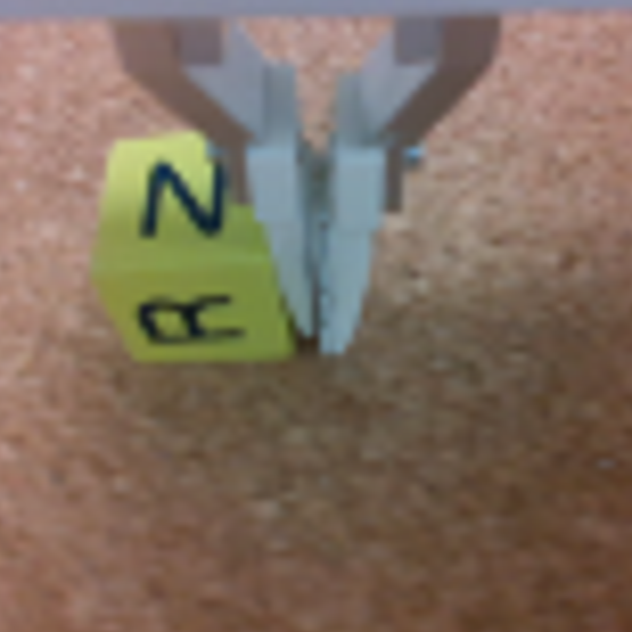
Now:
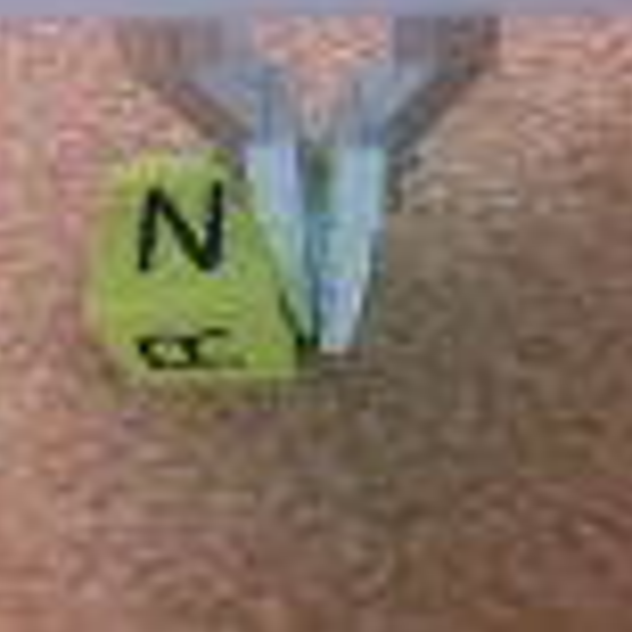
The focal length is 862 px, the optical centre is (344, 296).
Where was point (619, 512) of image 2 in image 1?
[113, 452]
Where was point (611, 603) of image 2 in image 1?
[72, 527]
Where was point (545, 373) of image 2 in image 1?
[103, 331]
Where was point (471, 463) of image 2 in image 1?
[6, 402]
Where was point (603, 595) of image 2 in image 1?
[68, 520]
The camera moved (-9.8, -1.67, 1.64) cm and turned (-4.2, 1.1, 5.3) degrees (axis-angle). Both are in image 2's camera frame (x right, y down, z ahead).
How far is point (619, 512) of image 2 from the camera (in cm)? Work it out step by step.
In image 1: (113, 452)
Lens distortion: small
With the camera's turn undone = (113, 452) rotated by (4.2, -1.1, -5.3) degrees = (110, 409)
Disparity in x = 110 - 619 = -509 px
Pixels from centre = 110 - 344 = -234 px
Depth = (focal length * move right - pixels from centre * move ahead) / disparity = (862 * (-9.8) - (-234) * 1.64) / (-509) = (-8447.6 - (-383.76)) / (-509) = -8063.84 / (-509) = 15.8 cm
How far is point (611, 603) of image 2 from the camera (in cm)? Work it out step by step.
In image 1: (72, 527)
Lens distortion: small
With the camera's turn undone = (72, 527) rotated by (4.2, -1.1, -5.3) degrees = (78, 486)
Disparity in x = 78 - 611 = -533 px
Pixels from centre = 78 - 344 = -266 px
Depth = (focal length * move right - pixels from centre * move ahead) / disparity = (862 * (-9.8) - (-266) * 1.64) / (-533) = (-8447.6 - (-436.24)) / (-533) = -8011.36 / (-533) = 15.0 cm
